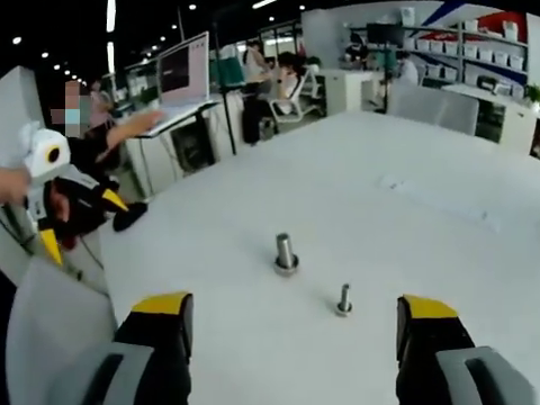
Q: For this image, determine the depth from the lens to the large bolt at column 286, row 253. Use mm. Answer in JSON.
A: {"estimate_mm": 328}
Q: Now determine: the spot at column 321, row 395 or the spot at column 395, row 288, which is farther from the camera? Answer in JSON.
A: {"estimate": "spot at column 395, row 288"}
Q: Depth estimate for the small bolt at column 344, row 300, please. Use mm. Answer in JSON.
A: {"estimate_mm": 269}
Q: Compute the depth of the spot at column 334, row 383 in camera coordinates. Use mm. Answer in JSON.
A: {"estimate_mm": 199}
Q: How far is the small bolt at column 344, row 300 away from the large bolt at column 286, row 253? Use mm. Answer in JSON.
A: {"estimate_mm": 104}
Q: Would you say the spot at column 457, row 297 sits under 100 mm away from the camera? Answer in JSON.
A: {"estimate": false}
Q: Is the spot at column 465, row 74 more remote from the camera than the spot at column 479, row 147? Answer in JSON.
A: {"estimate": true}
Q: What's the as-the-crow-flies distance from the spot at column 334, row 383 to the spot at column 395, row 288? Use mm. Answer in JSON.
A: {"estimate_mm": 157}
